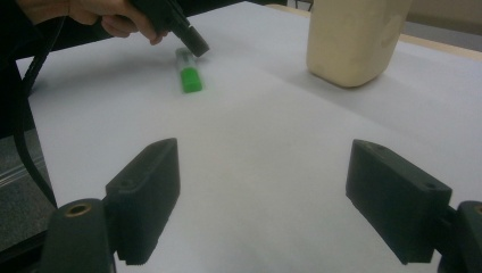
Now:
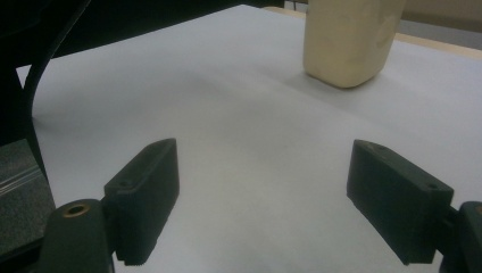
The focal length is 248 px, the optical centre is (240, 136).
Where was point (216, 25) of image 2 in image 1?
[218, 21]
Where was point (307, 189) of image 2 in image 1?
[310, 189]
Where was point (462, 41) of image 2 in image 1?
[463, 43]
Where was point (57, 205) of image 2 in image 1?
[59, 203]
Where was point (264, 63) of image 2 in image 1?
[266, 60]
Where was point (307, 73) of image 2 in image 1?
[310, 71]
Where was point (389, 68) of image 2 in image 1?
[392, 69]
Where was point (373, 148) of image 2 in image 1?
on the gripper
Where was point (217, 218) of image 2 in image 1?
[219, 217]
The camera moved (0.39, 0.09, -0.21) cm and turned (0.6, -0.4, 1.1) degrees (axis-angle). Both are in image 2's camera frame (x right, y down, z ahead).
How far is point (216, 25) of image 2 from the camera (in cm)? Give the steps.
Same point in image 1: (218, 21)
Lens distortion: small
With the camera's turn undone = (218, 21) rotated by (-0.6, 0.4, -1.1) degrees = (218, 25)
Parallax in x = 218 − 216 = 2 px, too small to triangulate
Depth by eye ≈ 51.7 cm
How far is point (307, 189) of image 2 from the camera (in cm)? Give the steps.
Same point in image 1: (310, 189)
Lens distortion: small
With the camera's turn undone = (310, 189) rotated by (-0.6, 0.4, -1.1) degrees = (313, 190)
Parallax in x = 313 − 307 = 6 px, too small to triangulate
Depth by eye ≈ 19.7 cm
